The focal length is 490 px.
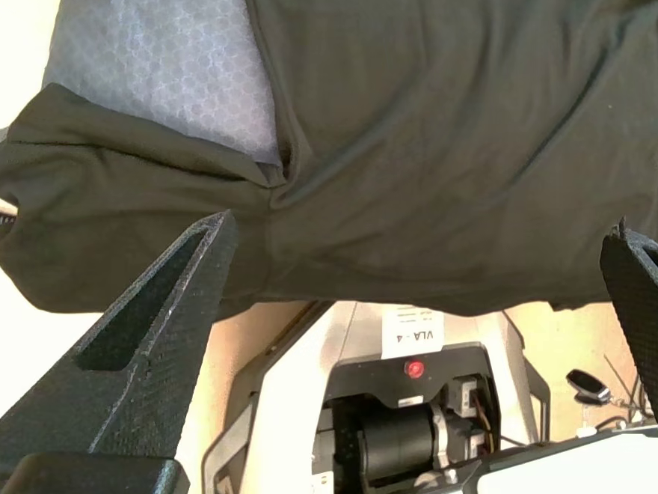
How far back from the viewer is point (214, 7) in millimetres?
279

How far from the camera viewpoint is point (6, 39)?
32.84 inches

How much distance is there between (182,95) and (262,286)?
144 mm

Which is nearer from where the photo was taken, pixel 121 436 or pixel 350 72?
pixel 121 436

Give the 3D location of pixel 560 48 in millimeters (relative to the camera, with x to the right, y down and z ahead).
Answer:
(171, -147, 342)

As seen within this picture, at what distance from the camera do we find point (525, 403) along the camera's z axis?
0.784 metres

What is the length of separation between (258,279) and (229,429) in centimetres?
40.4

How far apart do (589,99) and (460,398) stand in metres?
0.619

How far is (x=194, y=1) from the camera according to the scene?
0.280 m

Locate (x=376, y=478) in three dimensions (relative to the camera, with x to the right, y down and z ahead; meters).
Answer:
(0.076, 0.362, 0.751)

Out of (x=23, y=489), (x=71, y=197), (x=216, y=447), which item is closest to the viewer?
(x=23, y=489)

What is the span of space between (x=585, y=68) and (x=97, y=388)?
0.391 m

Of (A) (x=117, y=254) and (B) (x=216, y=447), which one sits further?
(B) (x=216, y=447)

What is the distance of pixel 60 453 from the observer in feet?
0.219

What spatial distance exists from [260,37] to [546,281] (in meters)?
0.315

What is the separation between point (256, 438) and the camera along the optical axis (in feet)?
2.156

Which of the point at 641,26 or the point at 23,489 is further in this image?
the point at 641,26

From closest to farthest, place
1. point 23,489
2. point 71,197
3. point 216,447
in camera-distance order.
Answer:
point 23,489 < point 71,197 < point 216,447

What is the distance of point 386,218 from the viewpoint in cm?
32.5

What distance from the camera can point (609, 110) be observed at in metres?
0.363

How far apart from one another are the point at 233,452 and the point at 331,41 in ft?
1.875

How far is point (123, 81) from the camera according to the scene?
0.285 meters

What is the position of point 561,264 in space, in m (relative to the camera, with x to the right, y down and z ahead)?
(0.204, 0.016, 0.405)
